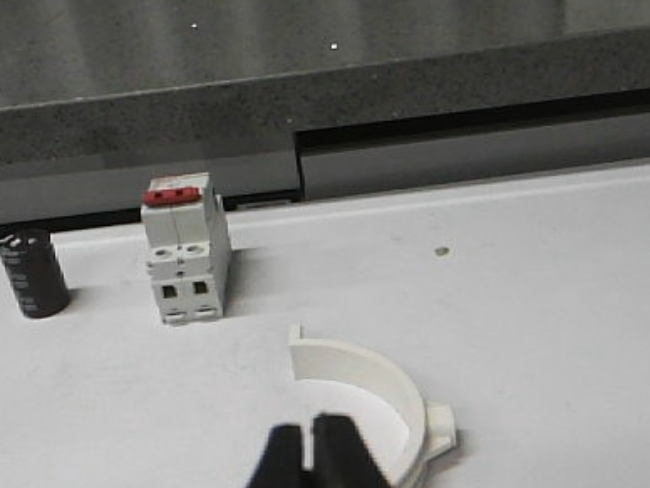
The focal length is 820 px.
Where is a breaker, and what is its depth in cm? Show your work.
Pixel: (185, 220)
Edge pixels: (180, 177), (195, 318)
Size in the image = sqrt((195 - 180)^2 + (318 - 177)^2) = 142 px
Physical size ≈ 8.1 cm
Distance from the camera = focal length * physical size / size in the image = 820 * 8.1 / 142 = 46.8 cm
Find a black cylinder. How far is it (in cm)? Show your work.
Pixel: (25, 252)
Edge pixels: (19, 232), (50, 314)
Size in the image = sqrt((50 - 19)^2 + (314 - 232)^2) = 88 px
Physical size ≈ 5.1 cm
Distance from the camera = focal length * physical size / size in the image = 820 * 5.1 / 88 = 47.5 cm
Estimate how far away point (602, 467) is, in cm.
33.6
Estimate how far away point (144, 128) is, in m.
0.545
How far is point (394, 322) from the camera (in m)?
0.443
